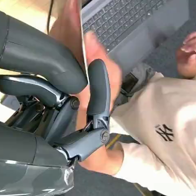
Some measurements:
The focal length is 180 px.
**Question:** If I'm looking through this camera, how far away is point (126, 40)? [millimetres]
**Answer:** 497 mm

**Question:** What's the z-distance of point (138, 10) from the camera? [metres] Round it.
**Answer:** 0.47 m

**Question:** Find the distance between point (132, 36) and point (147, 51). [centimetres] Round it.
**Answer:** 9 cm

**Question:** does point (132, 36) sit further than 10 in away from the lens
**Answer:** yes

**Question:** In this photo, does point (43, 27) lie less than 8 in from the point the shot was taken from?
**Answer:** no

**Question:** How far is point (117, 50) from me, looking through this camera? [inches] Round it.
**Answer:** 19 in

